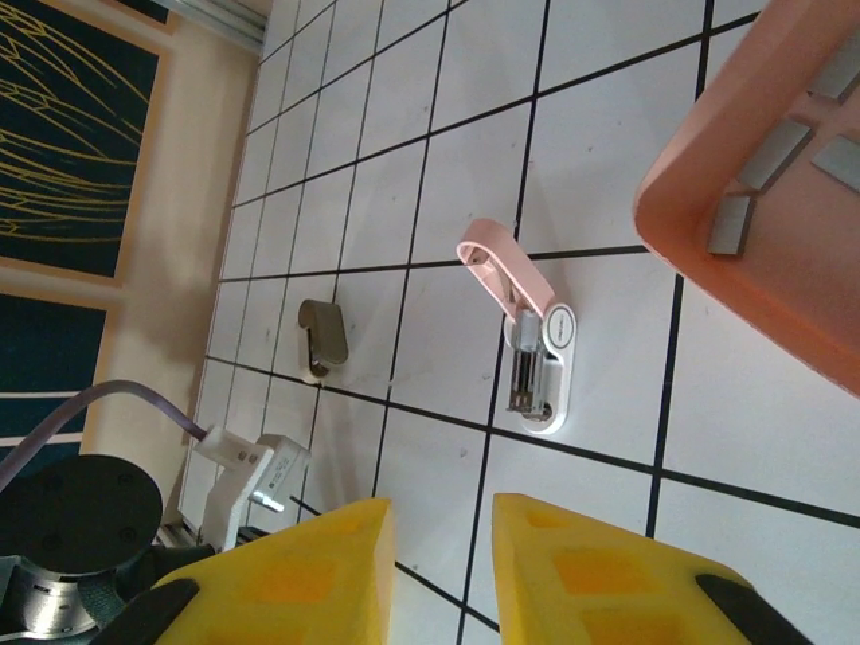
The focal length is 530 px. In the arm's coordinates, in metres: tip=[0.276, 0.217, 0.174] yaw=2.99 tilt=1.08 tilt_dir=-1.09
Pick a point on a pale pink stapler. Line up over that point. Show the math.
Pale pink stapler: at (539, 323)
Going straight down, the gripper lands at: (769, 510)
Gap right in the image ≈ -0.077 m
Gap up in the image ≈ 0.089 m
Image right, in the arm's axes = (cos(yaw), sin(yaw)) = (cos(2.99), sin(2.99)) = (-0.989, 0.151)
Image up, in the arm's axes = (-sin(yaw), cos(yaw)) = (-0.151, -0.989)
Move = gap right × image right + gap up × image up = -0.077 × (-0.989, 0.151) + 0.089 × (-0.151, -0.989) = (0.063, -0.100) m
Target = tip + move = (0.276, 0.217) + (0.063, -0.100) = (0.339, 0.117) m
Distance to move = √(0.063² + (-0.100)²) = 0.118 m
Lined up already (within 0.02 m)? 0.118 ≥ 0.02, so no
